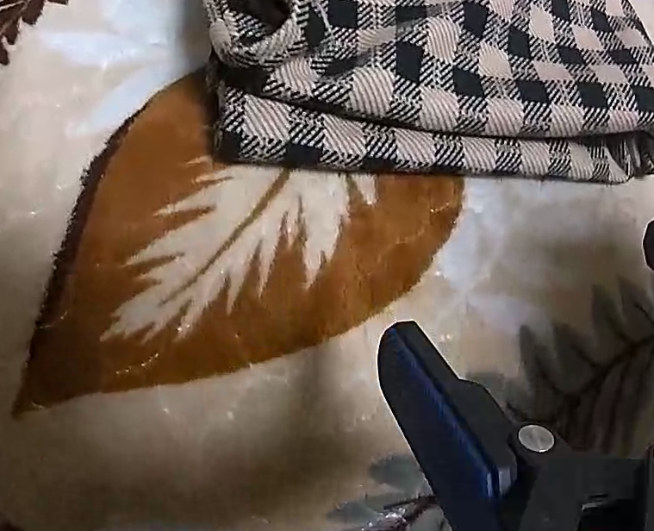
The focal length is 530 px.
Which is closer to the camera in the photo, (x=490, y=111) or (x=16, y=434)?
(x=16, y=434)

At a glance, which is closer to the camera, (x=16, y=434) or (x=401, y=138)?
(x=16, y=434)

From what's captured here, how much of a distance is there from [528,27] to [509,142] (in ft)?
0.186

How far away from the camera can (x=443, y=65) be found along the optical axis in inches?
7.10

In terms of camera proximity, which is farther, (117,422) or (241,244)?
(241,244)

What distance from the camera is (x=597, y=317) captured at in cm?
18.5

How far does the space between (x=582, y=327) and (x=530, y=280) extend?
0.095 feet

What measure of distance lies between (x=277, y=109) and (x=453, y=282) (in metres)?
0.080

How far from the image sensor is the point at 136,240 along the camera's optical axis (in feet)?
0.496

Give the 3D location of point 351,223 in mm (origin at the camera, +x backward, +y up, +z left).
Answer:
(-173, 13, -8)

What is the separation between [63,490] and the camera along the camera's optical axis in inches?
5.22

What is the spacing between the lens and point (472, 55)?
187 millimetres

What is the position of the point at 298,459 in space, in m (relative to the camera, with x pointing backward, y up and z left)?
(-0.149, -0.057, 0.006)

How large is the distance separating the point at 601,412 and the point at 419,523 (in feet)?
0.253

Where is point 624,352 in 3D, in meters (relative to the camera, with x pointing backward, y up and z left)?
(-0.183, -0.037, -0.118)

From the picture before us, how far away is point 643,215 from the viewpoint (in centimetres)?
21.1

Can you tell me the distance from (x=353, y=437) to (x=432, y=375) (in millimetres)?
60

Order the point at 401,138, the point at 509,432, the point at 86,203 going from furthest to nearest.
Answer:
the point at 401,138, the point at 86,203, the point at 509,432

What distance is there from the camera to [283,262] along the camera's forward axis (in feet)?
0.530

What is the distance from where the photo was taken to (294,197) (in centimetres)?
17.1

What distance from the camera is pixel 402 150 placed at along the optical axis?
17.4cm

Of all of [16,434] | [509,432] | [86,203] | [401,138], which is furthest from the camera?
[401,138]

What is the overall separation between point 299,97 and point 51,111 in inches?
3.42
